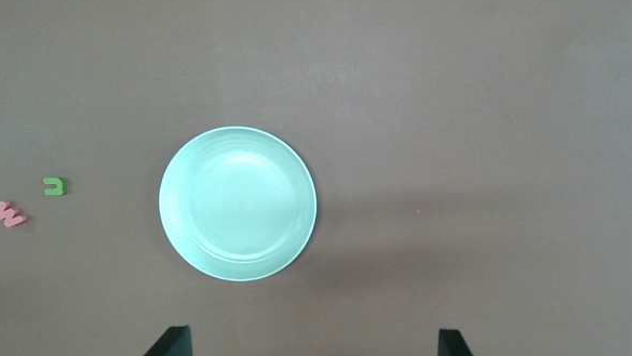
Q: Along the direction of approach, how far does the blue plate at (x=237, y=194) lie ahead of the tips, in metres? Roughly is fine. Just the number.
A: 0.39
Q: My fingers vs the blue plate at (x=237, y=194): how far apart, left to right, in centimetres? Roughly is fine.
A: left: 13
